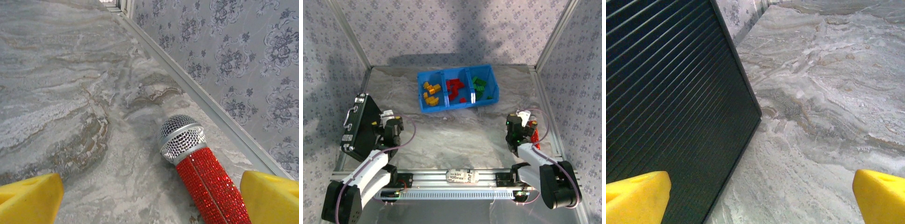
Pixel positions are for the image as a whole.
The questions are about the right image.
gripper line-up move for the ribbed black hard case at <666, 103> (metres; count left and down as positive): [0.060, -0.027]
the ribbed black hard case at <666, 103> depth value (metres): 0.117
